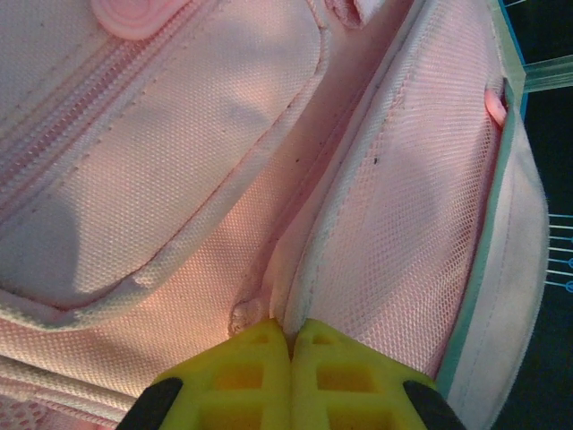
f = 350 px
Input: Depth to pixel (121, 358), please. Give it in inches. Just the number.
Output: 3.8
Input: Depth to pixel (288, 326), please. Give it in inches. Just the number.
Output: 3.3
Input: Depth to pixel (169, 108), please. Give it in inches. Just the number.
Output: 3.7
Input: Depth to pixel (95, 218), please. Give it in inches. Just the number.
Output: 3.4
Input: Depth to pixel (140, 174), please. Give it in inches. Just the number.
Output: 3.5
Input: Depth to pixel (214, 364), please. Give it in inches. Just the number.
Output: 2.7
